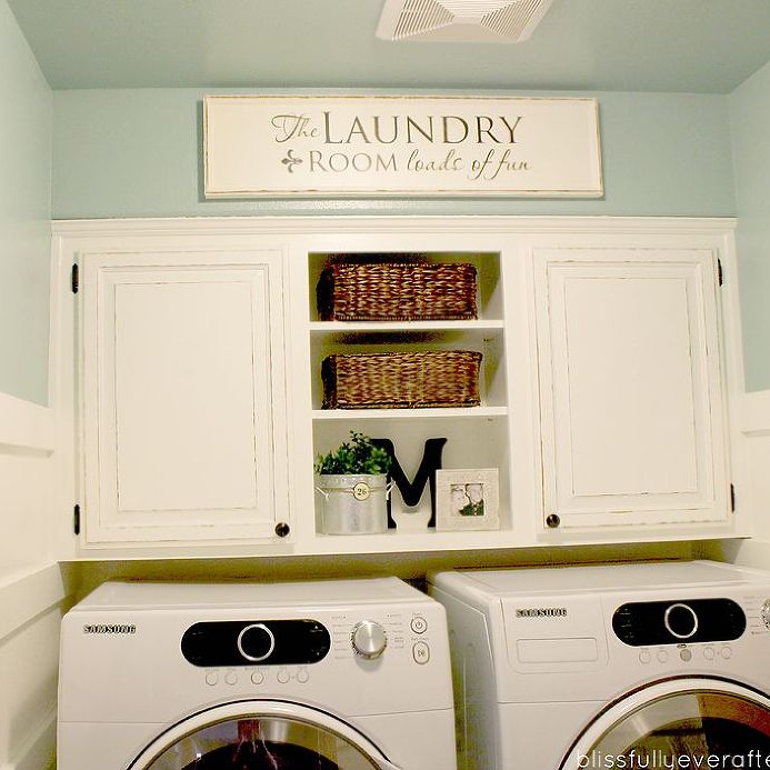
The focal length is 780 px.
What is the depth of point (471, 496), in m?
2.03
